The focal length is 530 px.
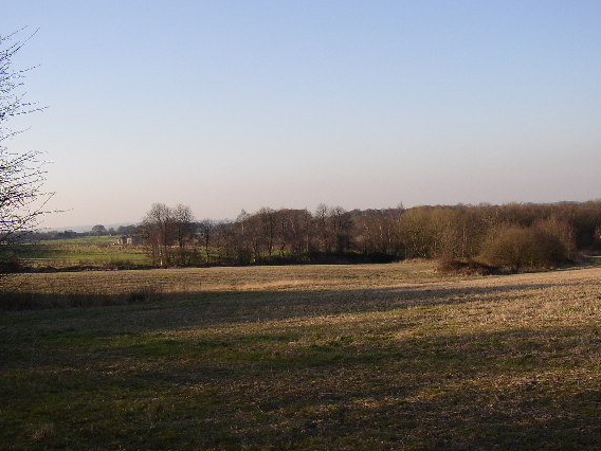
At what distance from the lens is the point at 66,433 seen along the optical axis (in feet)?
26.6

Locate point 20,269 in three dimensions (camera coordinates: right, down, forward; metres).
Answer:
(-4.18, 0.66, 7.83)

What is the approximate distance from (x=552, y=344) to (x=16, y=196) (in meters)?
10.4

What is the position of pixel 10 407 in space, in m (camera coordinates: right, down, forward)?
(-5.38, 3.36, 9.71)

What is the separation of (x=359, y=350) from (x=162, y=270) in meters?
55.4

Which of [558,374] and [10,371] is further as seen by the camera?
[10,371]

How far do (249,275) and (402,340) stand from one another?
4272 cm

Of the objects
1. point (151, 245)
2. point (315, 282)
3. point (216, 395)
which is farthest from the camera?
point (151, 245)

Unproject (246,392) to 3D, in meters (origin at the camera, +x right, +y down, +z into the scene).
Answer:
(-1.00, 3.05, 9.63)

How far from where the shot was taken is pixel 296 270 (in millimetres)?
62154

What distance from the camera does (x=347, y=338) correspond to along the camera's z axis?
14.4 m

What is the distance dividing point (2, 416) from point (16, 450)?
202cm

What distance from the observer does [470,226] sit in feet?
229

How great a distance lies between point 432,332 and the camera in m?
14.0

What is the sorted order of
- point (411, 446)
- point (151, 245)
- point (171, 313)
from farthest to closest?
point (151, 245), point (171, 313), point (411, 446)

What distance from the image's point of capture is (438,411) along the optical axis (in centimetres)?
768

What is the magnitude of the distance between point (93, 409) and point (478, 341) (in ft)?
27.4

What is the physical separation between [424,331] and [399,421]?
7.18 meters

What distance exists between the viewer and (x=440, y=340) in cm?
1281

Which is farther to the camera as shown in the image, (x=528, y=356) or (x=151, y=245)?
(x=151, y=245)

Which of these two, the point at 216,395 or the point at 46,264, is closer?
the point at 216,395

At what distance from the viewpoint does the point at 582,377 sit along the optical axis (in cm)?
857

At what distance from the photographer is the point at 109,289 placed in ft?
123
